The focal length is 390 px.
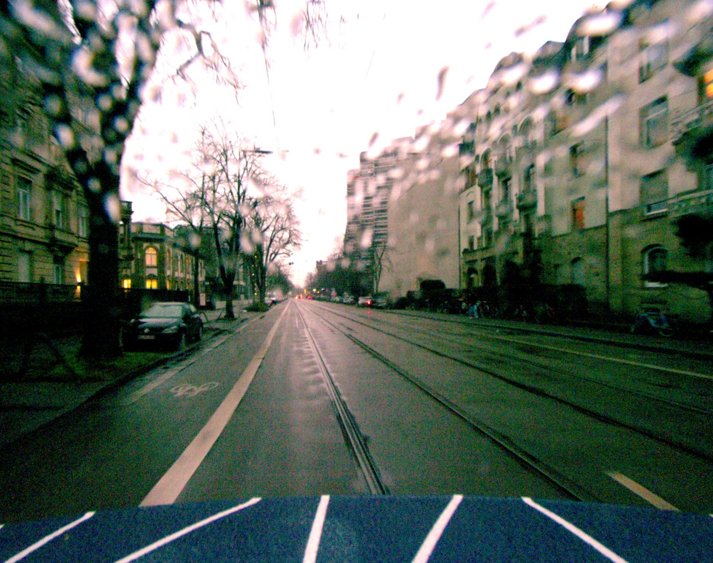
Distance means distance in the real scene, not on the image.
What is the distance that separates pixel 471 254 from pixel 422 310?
6.51m

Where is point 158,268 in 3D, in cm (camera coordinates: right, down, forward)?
(-2211, -145, 4191)

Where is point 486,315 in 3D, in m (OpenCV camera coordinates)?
(7.74, 2.10, 24.60)

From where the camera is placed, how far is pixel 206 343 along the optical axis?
1415cm

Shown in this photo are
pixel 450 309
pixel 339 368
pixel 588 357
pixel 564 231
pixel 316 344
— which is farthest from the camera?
pixel 450 309

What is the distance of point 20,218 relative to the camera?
1958 cm

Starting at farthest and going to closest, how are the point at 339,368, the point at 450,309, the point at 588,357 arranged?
the point at 450,309 > the point at 588,357 > the point at 339,368

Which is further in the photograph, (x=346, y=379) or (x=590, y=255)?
(x=590, y=255)

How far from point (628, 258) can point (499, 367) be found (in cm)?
1749

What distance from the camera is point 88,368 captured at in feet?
25.1

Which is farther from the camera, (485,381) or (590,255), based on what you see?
(590,255)

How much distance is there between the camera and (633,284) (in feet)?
71.9

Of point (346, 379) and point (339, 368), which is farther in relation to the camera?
point (339, 368)

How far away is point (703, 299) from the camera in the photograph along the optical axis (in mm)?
17944

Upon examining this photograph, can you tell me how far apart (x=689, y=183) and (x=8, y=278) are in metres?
32.0

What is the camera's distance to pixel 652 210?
21.5 m

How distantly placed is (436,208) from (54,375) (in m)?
53.9

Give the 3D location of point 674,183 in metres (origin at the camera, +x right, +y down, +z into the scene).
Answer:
(14.68, -4.49, 19.81)

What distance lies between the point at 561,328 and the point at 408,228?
178 ft

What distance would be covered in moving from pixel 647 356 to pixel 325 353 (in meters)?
8.77

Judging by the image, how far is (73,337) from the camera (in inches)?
544

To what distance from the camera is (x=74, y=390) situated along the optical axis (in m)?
6.45

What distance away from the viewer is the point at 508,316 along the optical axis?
22152 mm
